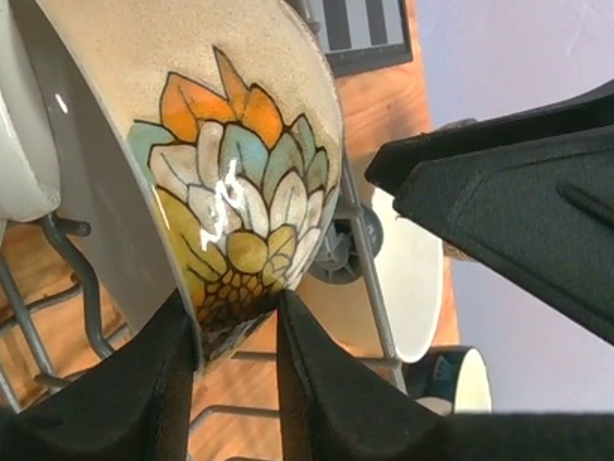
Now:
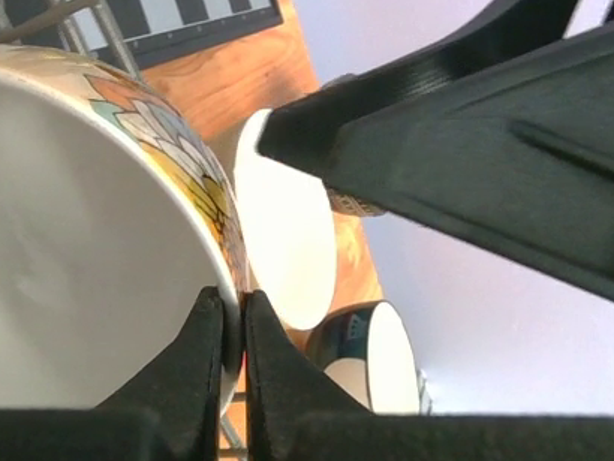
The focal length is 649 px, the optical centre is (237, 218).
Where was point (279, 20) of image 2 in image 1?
[409, 57]
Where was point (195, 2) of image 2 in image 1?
[342, 30]
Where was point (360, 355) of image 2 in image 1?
[446, 396]
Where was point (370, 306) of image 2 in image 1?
[458, 350]
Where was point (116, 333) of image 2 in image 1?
hidden
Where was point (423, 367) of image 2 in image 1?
hidden
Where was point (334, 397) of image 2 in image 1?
on the gripper
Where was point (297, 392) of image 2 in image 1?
on the gripper
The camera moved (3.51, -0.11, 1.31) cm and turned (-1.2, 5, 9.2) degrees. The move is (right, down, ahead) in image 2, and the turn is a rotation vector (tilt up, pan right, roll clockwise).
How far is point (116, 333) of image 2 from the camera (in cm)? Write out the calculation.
Same point in image 1: hidden, so can't triangulate
Depth by eye: about 17.7 cm
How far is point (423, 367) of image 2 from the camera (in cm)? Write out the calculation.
Same point in image 1: hidden, so can't triangulate
Depth by eye: about 74.5 cm
